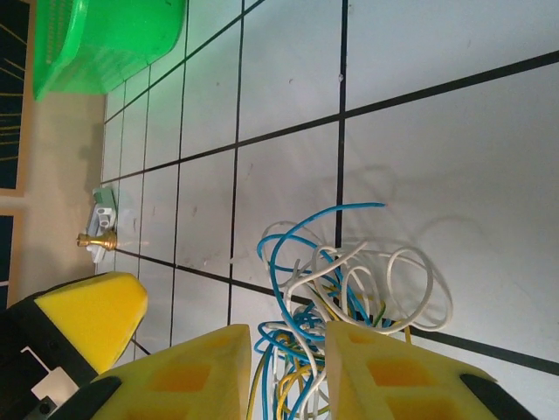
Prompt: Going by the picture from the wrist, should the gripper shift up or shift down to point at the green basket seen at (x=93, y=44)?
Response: up

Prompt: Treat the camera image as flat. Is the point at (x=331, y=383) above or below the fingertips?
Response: below

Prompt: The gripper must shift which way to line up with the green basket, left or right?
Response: left

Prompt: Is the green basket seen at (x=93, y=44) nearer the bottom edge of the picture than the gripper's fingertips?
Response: no

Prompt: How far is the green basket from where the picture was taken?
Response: roughly 304 millimeters

